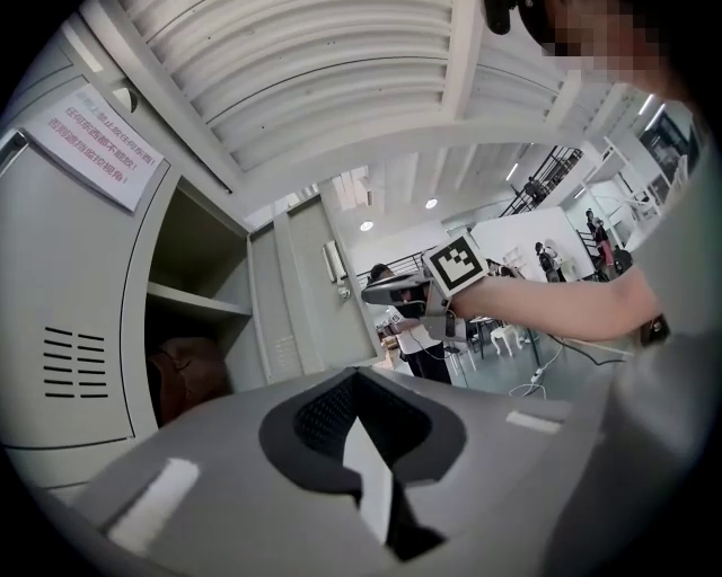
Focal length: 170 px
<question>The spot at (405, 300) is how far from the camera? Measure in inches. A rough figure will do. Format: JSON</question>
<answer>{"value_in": 10}</answer>
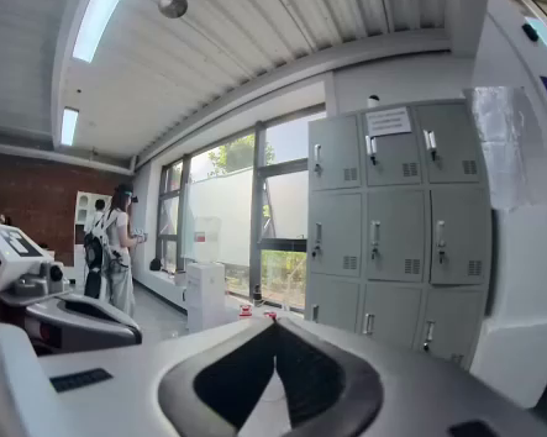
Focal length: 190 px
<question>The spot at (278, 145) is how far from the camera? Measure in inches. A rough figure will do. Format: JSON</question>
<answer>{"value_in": 83}</answer>
